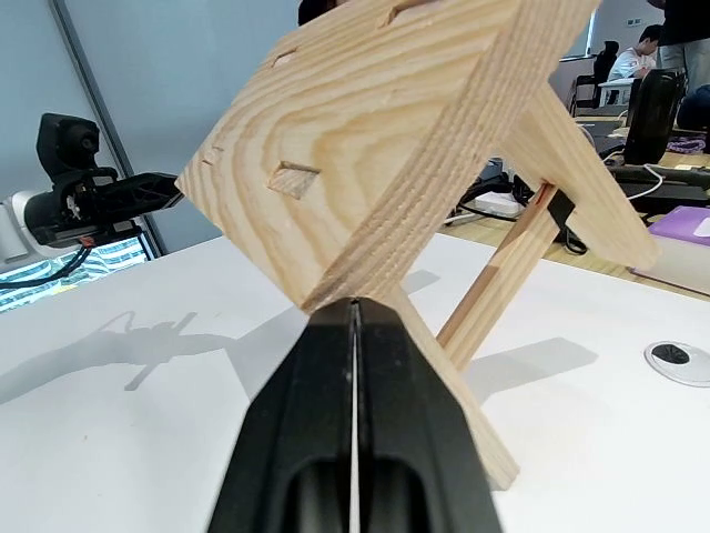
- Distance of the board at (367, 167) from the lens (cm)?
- About 11.1 centimetres from the camera.
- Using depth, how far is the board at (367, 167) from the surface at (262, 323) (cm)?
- Approximately 35.1 centimetres.
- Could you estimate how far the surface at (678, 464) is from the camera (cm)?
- That's 22.5 centimetres.
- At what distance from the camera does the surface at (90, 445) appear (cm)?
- The surface at (90, 445) sits about 30.0 centimetres away.
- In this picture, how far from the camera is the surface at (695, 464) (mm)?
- The depth is 223 millimetres.
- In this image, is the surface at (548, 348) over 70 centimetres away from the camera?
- no
